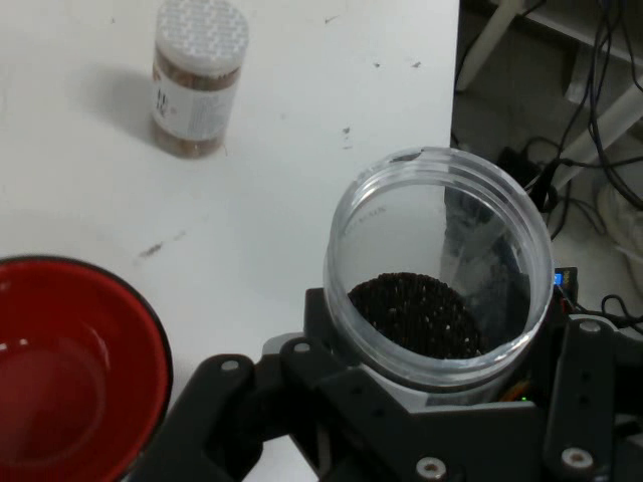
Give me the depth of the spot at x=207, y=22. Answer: 42 cm
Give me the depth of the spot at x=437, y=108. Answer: 62 cm
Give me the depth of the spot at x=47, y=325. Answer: 39 cm
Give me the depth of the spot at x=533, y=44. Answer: 159 cm
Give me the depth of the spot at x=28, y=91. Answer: 49 cm
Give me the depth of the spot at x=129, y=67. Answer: 53 cm
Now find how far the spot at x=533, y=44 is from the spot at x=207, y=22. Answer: 137 cm
